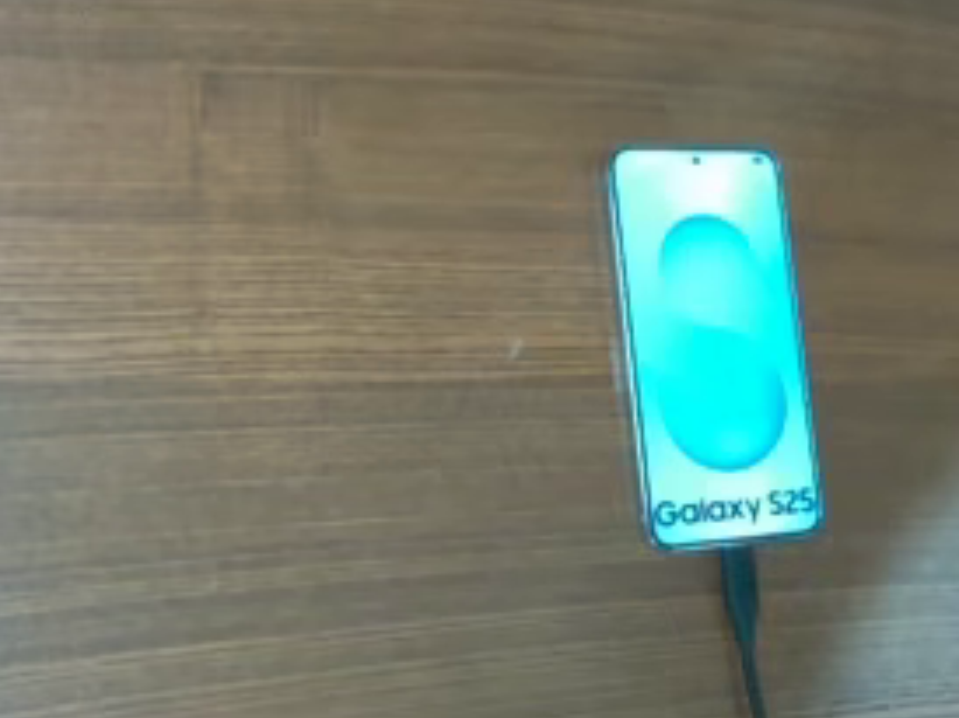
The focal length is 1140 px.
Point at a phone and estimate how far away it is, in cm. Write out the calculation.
Location: (698, 201)
Edge pixels: (690, 148), (736, 541)
Apparent size = √((736 - 690)² + (541 - 148)²) = 396 px
Physical size ≈ 14.5 cm
Distance = focal length × physical size / apparent size = 1140 × 14.5 / 396 = 41.7 cm
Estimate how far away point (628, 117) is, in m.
0.422
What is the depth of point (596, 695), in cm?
38.9
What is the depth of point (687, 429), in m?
0.405
